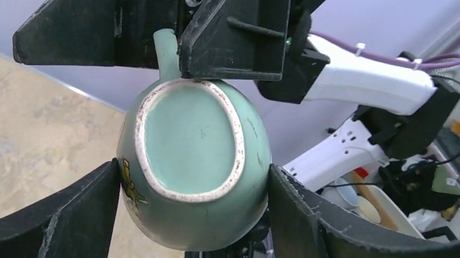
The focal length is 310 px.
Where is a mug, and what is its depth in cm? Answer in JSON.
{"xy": [193, 151], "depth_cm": 11.4}
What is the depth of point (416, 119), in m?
0.400
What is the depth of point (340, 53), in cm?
33.5
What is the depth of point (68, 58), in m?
0.155
